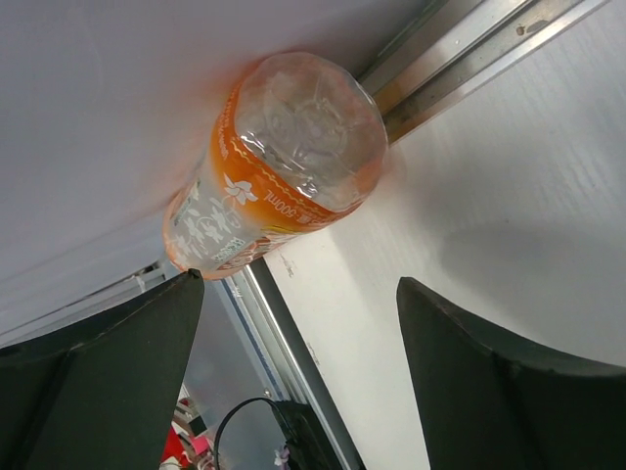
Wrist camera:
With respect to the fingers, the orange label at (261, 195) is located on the left.
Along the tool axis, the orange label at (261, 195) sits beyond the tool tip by 18 mm.
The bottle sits 47 mm from the gripper's fingertips.
